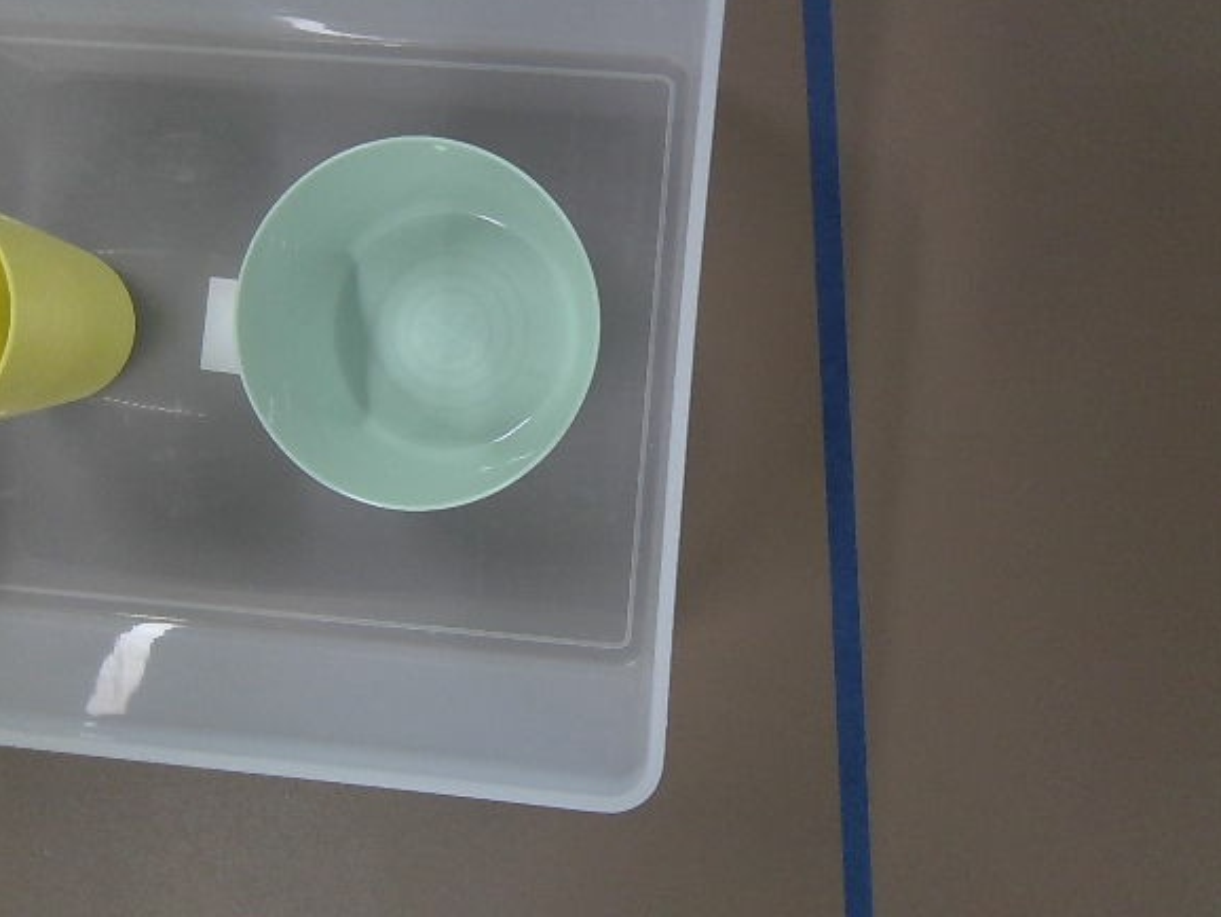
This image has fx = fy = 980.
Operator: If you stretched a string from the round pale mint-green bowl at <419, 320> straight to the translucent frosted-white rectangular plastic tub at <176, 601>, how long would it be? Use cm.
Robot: 14.1 centimetres
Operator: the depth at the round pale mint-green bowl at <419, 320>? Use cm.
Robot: 36.2 centimetres
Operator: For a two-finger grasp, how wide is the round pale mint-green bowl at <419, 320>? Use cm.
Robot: 11.8 centimetres
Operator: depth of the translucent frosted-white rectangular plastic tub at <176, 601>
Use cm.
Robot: 37.0 centimetres
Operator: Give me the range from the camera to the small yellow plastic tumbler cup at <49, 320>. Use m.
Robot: 0.312 metres
